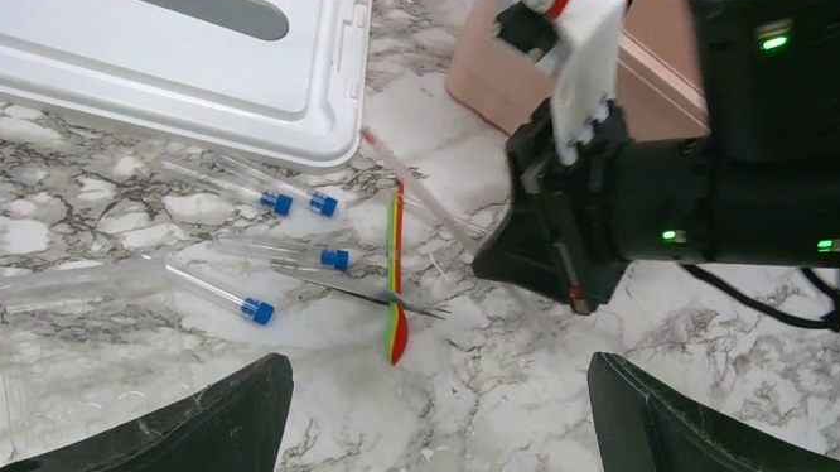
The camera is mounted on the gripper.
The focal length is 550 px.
When the gripper slides sideways to push the white lid, which side of the gripper trails, left or right, from the camera's view?
right
Sideways bump of the white lid with the gripper: trailing edge is left or right, camera view?
right
